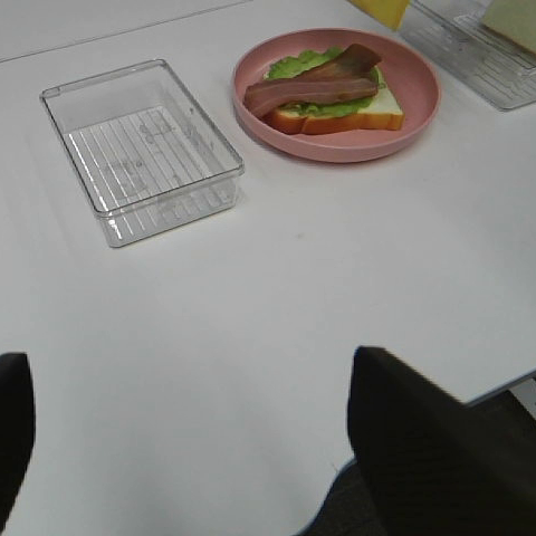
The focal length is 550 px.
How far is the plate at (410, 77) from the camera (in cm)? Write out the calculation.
Physical size ≈ 20.4 cm
Opposite edges: (234, 90), (439, 100)
Size in pixels = √((439 − 234)² + (100 − 90)²) = 205 px
Depth = focal length × physical size ÷ size in pixels = 550 × 20.4 ÷ 205 = 54.7 cm
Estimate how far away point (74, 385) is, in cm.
39.1
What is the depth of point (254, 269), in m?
0.454
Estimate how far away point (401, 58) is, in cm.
59.8
